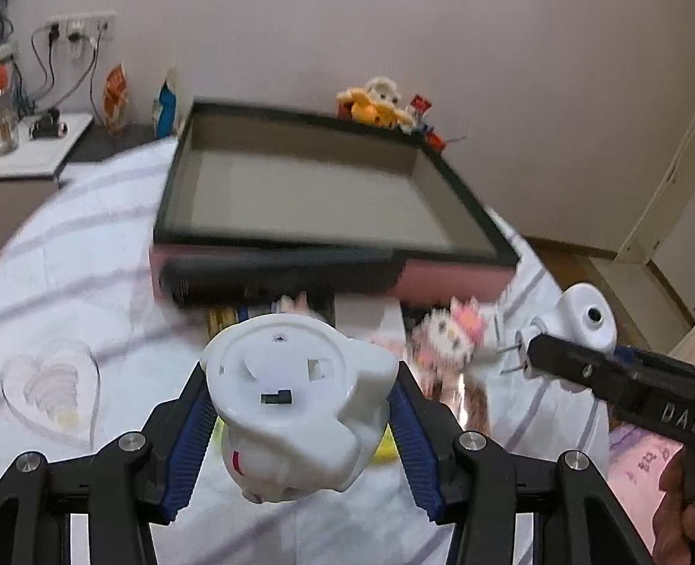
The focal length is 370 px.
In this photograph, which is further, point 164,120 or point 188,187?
point 164,120

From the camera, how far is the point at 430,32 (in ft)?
3.461

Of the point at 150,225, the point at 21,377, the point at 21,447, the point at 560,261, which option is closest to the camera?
the point at 21,447

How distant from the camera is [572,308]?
16.7 cm

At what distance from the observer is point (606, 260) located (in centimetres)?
248.7

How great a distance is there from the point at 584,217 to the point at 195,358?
8.329 ft

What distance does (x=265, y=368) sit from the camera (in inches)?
3.90

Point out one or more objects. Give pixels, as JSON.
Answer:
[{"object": "clear heart dish", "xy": [52, 396]}]

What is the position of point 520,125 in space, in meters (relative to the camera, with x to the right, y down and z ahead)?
(0.799, -0.687, 1.433)

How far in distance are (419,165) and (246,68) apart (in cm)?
86.8

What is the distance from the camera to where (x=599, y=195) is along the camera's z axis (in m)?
1.948

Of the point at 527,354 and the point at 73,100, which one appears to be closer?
the point at 527,354

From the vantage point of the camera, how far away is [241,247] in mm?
211

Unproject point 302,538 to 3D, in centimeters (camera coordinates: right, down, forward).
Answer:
(-1.7, 12.4, 14.8)

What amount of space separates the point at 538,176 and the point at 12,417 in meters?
2.051

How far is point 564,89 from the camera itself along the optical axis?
4.384 feet

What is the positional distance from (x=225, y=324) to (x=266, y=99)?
1104 mm

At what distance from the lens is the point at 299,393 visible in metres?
0.093
